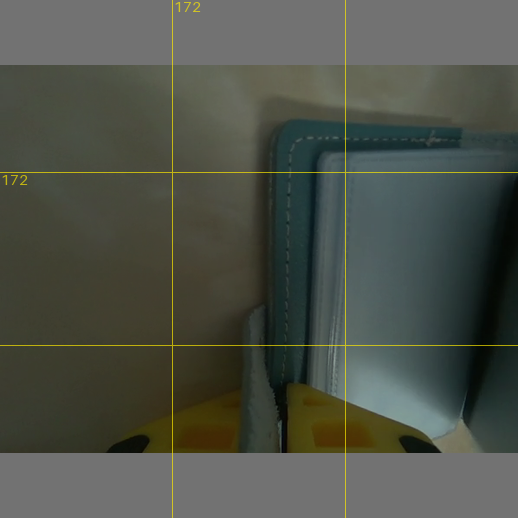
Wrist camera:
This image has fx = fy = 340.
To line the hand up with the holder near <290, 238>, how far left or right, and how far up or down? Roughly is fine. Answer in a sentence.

Aligning the claw with the holder near <290, 238> in the end effector's frame takes 0 cm right and 5 cm up.

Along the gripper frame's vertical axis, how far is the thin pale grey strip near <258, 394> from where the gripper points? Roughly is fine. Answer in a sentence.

The gripper's vertical error to the thin pale grey strip near <258, 394>, expressed in its own frame, is 2 cm up.

